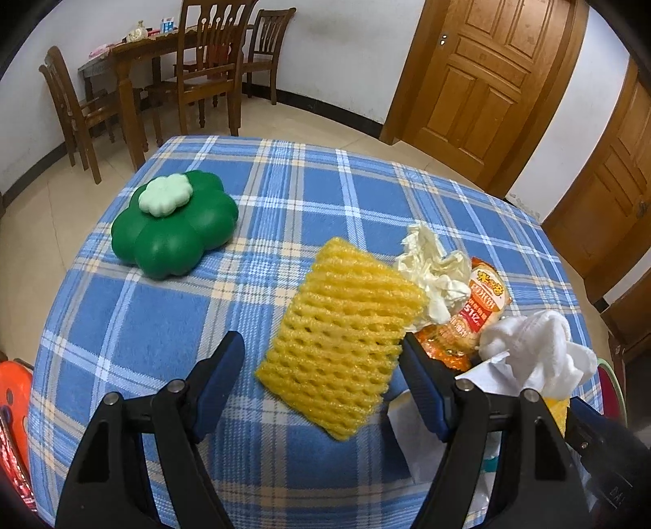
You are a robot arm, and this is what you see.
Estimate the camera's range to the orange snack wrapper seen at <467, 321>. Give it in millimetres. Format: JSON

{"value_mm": 137}

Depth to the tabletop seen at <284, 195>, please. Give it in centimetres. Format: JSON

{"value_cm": 20.2}

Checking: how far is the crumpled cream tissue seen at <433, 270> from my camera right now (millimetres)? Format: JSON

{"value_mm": 129}

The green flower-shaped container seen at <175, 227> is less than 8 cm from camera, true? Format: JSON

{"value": false}

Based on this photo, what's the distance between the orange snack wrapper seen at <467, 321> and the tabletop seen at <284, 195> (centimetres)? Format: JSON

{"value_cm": 16.9}

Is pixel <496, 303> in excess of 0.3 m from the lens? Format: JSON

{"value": false}

